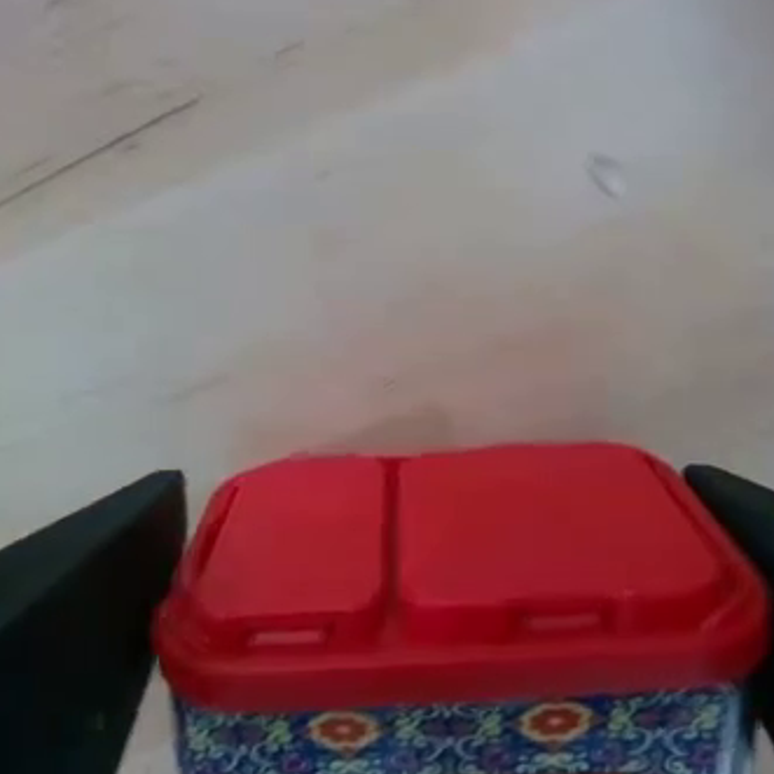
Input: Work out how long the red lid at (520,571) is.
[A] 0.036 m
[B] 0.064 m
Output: [B] 0.064 m
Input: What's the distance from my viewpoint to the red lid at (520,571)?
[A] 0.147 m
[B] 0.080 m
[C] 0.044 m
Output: [B] 0.080 m
